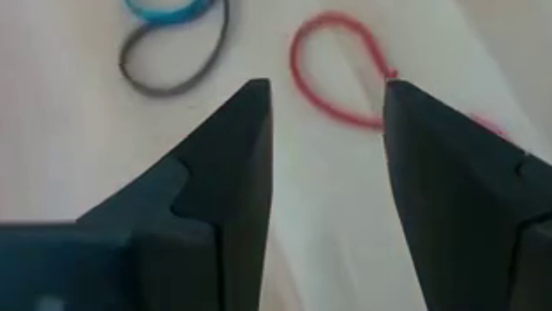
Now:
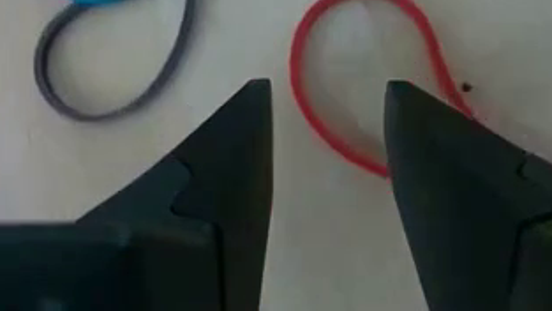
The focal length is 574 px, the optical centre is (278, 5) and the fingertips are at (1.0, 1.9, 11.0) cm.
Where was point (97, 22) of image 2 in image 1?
[163, 34]
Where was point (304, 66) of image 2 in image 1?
[298, 61]
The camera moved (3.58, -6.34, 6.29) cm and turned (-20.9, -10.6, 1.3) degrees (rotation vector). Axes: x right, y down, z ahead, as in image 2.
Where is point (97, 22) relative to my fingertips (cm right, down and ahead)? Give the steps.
In image 1: (163, 34)
Lens distortion: small
With the camera's turn undone = (163, 34) rotated by (20.9, 10.6, -1.3) degrees = (267, -179)
Parallax in y = -179 − 22 = -201 px
Pixels from centre = -179 − 5 = -184 px
Depth = (focal length × move down − pixels from centre × move ahead) / parallax = (574 × (-6.34) − (-184) × 6.29) / (-201) = (-3639.16 − (-1157.36)) / (-201) = -2481.8 / (-201) = 12.3 cm
Right of the camera = (x − centre x) × depth / focal length = (97 − 278) × 12.3 / 574 = -3.9 cm
Down from the camera = (y − centre y) × depth / focal length = (22 − 5) × 12.3 / 574 = 0.4 cm
Offset = (right, down, depth) − fingertips = (-3.9, 0.4, 12.3) − (1.0, 1.9, 11.0) = (-4.9, -1.5, 1.3) cm
Between the fingers? no
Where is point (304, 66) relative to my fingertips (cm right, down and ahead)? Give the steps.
In image 1: (298, 61)
Lens distortion: small
With the camera's turn undone = (298, 61) rotated by (20.9, 10.6, -1.3) degrees = (409, -156)
Parallax in y = -156 − 66 = -222 px
Pixels from centre = -156 − 5 = -161 px
Depth = (focal length × move down − pixels from centre × move ahead) / parallax = (574 × (-6.34) − (-161) × 6.29) / (-222) = (-3639.16 − (-1012.69)) / (-222) = -2626.47 / (-222) = 11.8 cm
Right of the camera = (x − centre x) × depth / focal length = (304 − 278) × 11.8 / 574 = 0.5 cm
Down from the camera = (y − centre y) × depth / focal length = (66 − 5) × 11.8 / 574 = 1.3 cm
Offset = (right, down, depth) − fingertips = (0.5, 1.3, 11.8) − (1.0, 1.9, 11.0) = (-0.5, -0.6, 0.8) cm
Between the fingers? maybe
